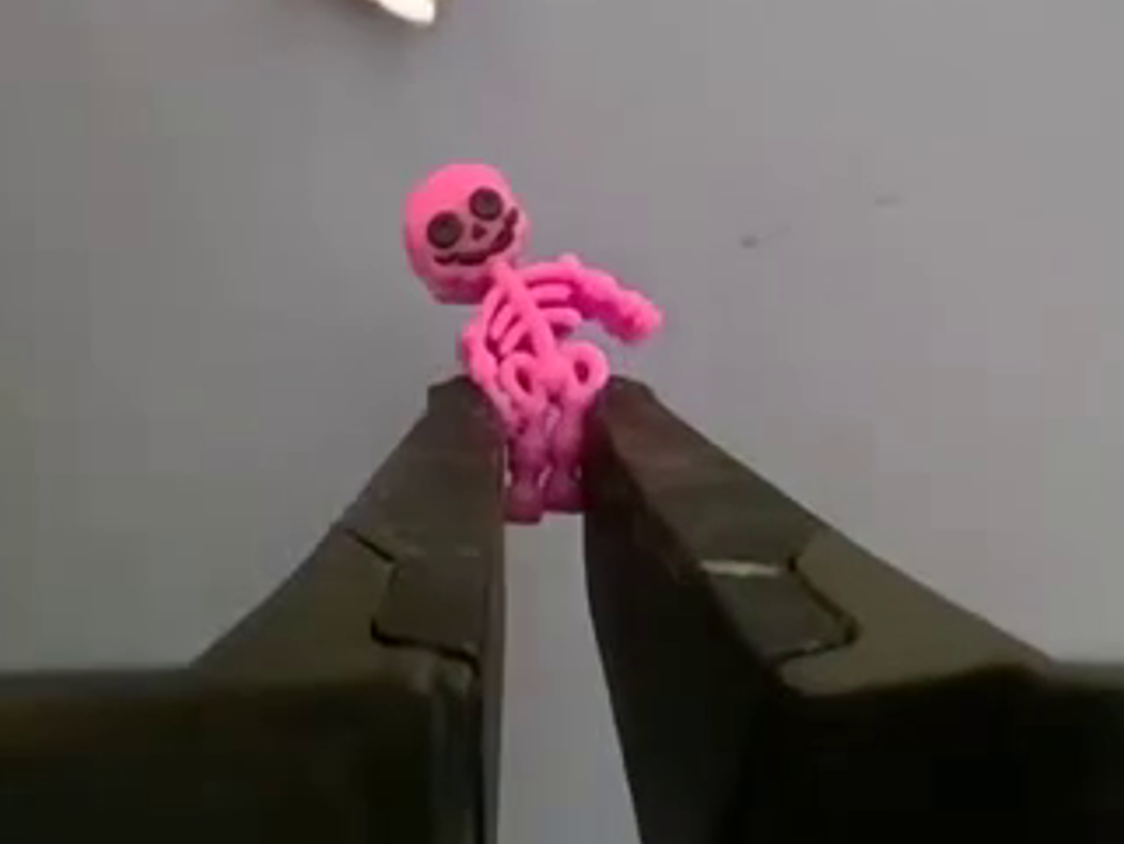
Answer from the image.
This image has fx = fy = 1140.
What width must the gripper clear to close on the skull near (463, 208)? Roughly is fine. 12 mm
